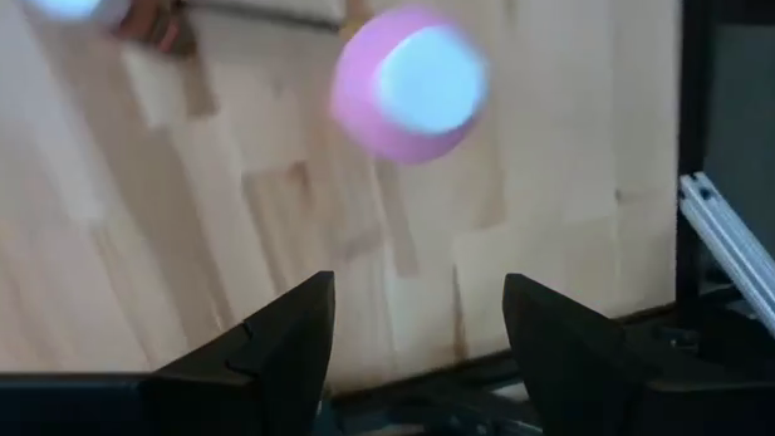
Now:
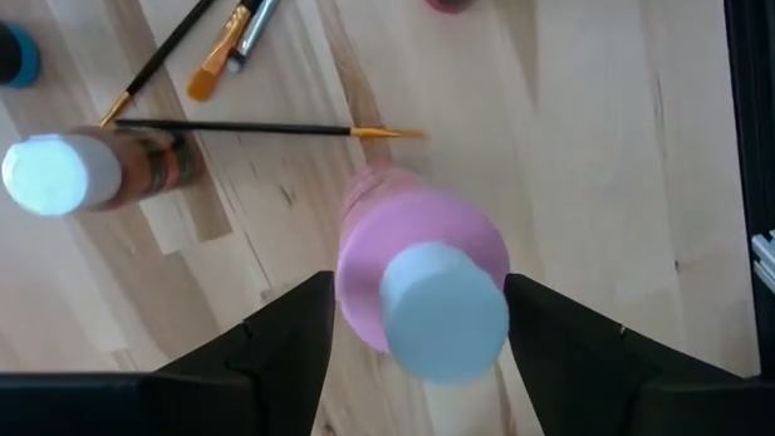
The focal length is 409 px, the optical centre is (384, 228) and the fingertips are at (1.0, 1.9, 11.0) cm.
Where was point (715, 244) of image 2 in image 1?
[650, 179]
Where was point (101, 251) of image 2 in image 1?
[85, 117]
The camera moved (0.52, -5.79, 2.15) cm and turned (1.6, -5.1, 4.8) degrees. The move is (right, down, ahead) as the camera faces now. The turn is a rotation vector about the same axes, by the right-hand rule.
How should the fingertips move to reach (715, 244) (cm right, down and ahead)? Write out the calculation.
Same point in image 1: (650, 179)
Lens distortion: small
Corrected for the turn = (650, 179) rotated by (-1.6, 5.1, -4.8) degrees = (699, 163)
Disparity in y = 163 - 244 = -81 px
Pixels from centre = 163 - 228 = -65 px
Depth = (focal length × move down - pixels from centre × move ahead) / disparity = (409 × (-5.79) - (-65) × 2.15) / (-81) = (-2368.11 - (-139.75)) / (-81) = -2228.36 / (-81) = 27.5 cm
Right of the camera ≈ 22.6 cm
Down from the camera ≈ 1.1 cm
Offset = (right, down, depth) - fingertips = (22.6, 1.1, 27.5) - (1.0, 1.9, 11.0) = (21.6, -0.8, 16.5) cm
If I closed now, would that point be between the fingertips? no
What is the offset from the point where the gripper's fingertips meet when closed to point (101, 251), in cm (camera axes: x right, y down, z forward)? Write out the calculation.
Same point in image 1: (85, 117)
Lens distortion: small
Corrected for the turn = (85, 117) rotated by (-1.6, 5.1, -4.8) degrees = (132, 157)
Disparity in y = 157 - 251 = -94 px
Pixels from centre = 157 - 228 = -71 px
Depth = (focal length × move down - pixels from centre × move ahead) / disparity = (409 × (-5.79) - (-71) × 2.15) / (-94) = (-2368.11 - (-152.65)) / (-94) = -2215.46 / (-94) = 23.6 cm
Right of the camera ≈ -16.6 cm
Down from the camera ≈ 1.4 cm
Offset = (right, down, depth) - fingertips = (-16.6, 1.4, 23.6) - (1.0, 1.9, 11.0) = (-17.6, -0.5, 12.6) cm
If I closed now, would that point be between the fingertips? no
